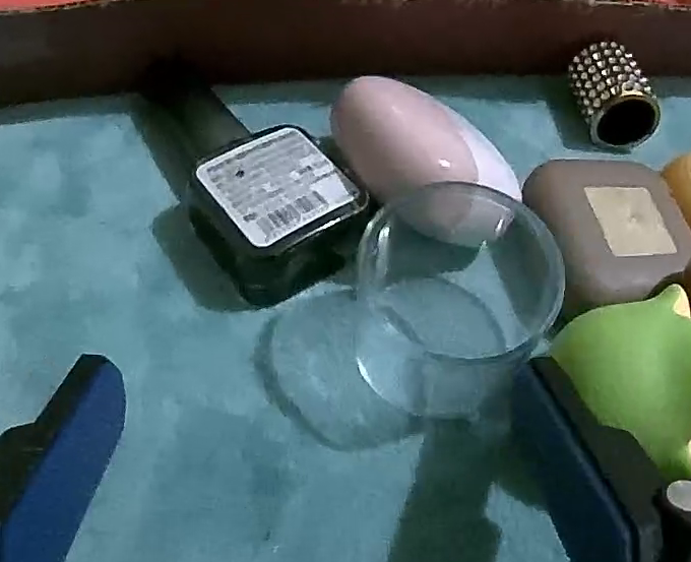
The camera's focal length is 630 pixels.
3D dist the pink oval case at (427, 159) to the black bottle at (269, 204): 36 mm.
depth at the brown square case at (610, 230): 148 mm.
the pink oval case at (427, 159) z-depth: 134 mm.
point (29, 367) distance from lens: 125 mm.
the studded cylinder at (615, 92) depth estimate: 177 mm.
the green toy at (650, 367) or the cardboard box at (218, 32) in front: The green toy.
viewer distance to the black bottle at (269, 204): 136 mm.
